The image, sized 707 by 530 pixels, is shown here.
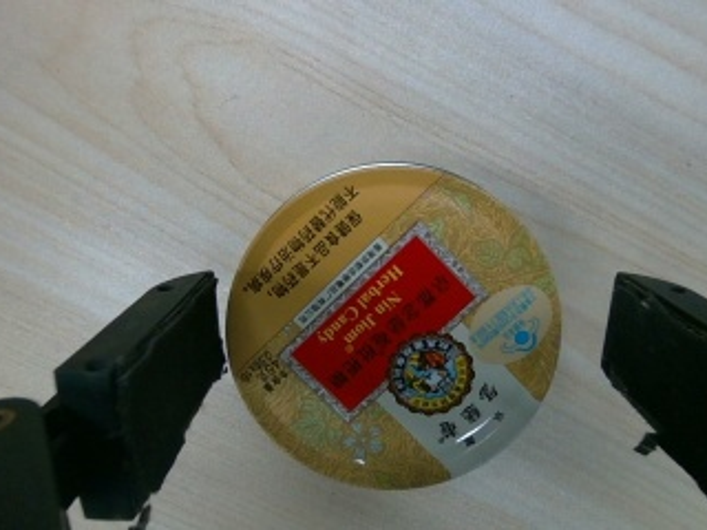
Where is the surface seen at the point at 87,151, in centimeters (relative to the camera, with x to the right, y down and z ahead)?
(-6.5, -2.8, 11.9)

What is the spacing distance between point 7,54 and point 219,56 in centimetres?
5.1

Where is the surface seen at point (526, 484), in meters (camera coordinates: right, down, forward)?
(0.047, 0.060, 0.129)

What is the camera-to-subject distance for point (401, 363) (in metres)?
0.100

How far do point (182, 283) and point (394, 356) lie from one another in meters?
0.044

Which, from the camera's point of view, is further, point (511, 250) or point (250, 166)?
point (250, 166)

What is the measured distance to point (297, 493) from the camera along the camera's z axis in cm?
13.1

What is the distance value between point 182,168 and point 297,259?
1.72 inches

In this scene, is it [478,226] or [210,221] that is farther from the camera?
[210,221]

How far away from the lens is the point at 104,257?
0.123 m

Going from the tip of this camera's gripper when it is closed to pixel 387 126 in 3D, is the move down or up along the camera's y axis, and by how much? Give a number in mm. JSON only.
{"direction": "up", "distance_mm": 40}

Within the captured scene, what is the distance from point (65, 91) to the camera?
0.117 m

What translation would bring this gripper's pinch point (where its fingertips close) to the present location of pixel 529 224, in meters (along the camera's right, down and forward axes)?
(0.032, -0.017, 0.007)

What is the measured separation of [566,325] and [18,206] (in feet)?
0.466

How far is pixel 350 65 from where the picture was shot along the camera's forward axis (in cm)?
11.5

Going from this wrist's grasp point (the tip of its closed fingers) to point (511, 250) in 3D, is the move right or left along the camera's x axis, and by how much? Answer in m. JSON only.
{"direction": "right", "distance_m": 0.020}

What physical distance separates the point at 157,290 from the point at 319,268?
1.20 inches

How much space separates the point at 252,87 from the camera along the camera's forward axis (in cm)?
11.6

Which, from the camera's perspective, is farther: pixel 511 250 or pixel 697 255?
pixel 697 255

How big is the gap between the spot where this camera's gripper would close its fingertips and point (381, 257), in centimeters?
1.8

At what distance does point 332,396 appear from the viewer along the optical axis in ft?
0.335

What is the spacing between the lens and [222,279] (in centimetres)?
12.3

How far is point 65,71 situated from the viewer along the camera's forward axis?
11.7 cm

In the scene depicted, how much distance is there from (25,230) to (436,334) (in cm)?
10.5

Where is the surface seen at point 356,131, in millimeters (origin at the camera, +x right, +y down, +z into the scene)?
(1, -33, 117)
